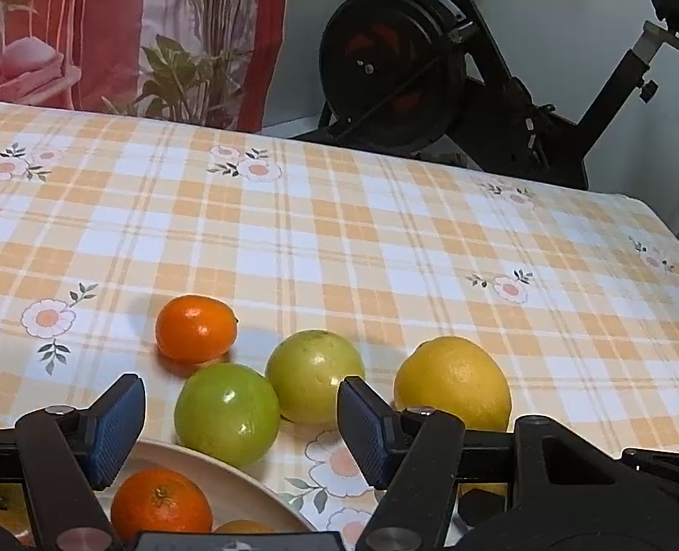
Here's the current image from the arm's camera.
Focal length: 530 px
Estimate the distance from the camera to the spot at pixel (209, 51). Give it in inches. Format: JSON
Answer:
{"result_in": 33.2}
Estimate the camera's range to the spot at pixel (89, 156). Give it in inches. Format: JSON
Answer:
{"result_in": 15.4}
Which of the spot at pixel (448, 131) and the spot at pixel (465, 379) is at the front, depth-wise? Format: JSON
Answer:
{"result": "spot at pixel (465, 379)"}
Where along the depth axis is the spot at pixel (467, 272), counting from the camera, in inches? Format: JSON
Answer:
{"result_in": 15.5}
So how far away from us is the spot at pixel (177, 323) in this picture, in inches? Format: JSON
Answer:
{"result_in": 9.7}
